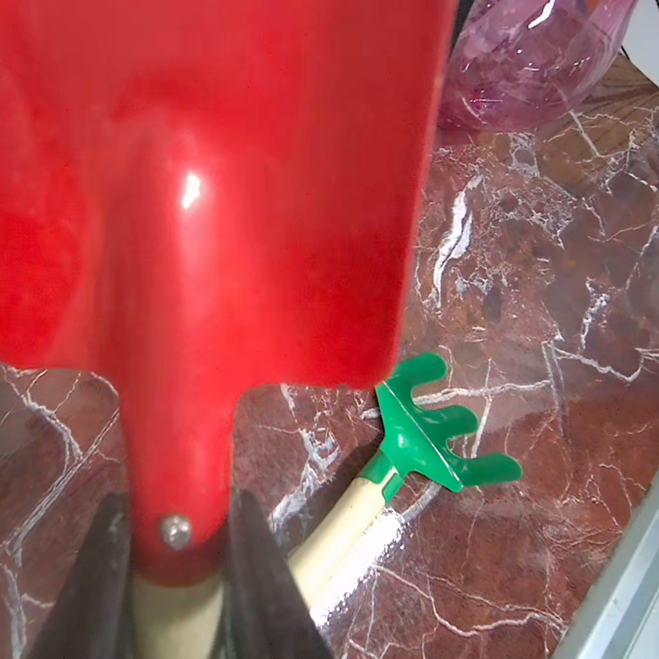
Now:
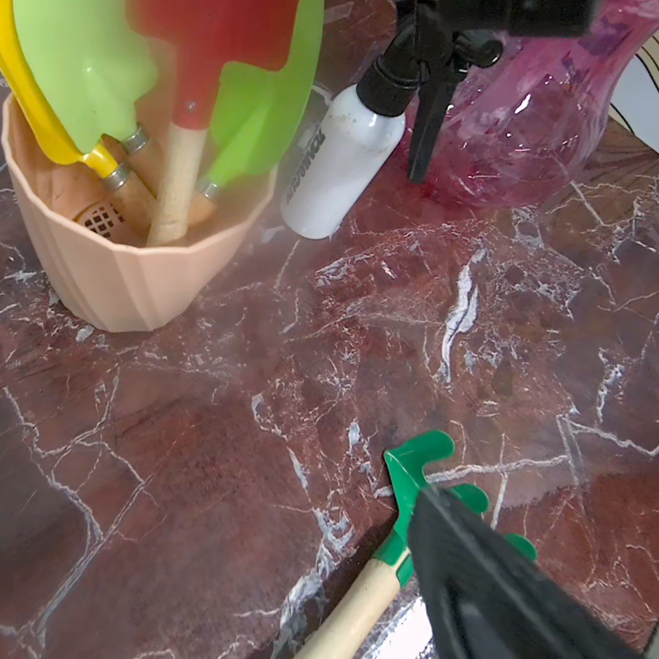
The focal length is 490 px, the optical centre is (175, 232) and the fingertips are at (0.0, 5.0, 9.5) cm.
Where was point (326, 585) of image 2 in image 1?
[310, 503]
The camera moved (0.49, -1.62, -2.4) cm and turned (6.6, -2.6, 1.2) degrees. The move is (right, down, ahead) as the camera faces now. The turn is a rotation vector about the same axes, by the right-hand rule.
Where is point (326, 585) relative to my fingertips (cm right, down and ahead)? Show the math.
In image 1: (310, 503)
Lens distortion: small
Without the rotation = (310, 503) rotated by (-6.6, 2.6, -1.2) degrees = (352, 583)
Shift in x = 352 − 326 = 26 px
Pixels from centre = 352 − 175 = 177 px
Depth = (focal length × move right − pixels from centre × move ahead) ÷ shift = (490 × 0.49 − 177 × (-2.4)) ÷ 26 = (240.1 − (-424.8)) ÷ 26 = 664.9 ÷ 26 = 25.6 cm
Right of the camera ≈ 7.9 cm
Down from the camera ≈ 17.3 cm
From the fingertips = (right, down, depth) − fingertips = (7.9, 17.3, 25.6) − (0.0, 5.0, 9.5) = (7.9, 12.3, 16.1) cm
Between the fingers? no
